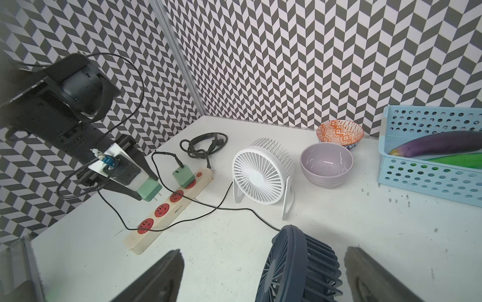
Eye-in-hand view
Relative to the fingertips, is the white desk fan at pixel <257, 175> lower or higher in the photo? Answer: Higher.
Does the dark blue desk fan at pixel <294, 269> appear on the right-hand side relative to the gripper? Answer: Yes.
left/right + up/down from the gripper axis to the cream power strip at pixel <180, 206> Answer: Left: 187 millimetres, then down: 210 millimetres.
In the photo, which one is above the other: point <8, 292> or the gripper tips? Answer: The gripper tips.
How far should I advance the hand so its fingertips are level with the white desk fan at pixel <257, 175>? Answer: 224 millimetres.
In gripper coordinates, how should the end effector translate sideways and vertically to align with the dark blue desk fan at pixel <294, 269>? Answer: Right: 41 millimetres, then down: 80 millimetres.
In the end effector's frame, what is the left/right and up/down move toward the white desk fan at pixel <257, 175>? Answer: Right: 10 millimetres, then down: 93 millimetres.
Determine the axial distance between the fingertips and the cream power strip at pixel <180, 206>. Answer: 267 millimetres.
